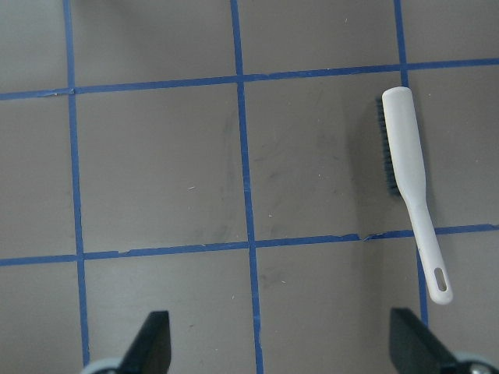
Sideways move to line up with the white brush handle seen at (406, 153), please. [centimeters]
18 to the right
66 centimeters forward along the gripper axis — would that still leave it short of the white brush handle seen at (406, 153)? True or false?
False.
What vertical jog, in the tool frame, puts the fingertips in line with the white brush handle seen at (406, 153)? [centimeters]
7 up
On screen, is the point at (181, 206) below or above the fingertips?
Above.
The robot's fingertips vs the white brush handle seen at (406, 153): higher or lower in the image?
Lower.
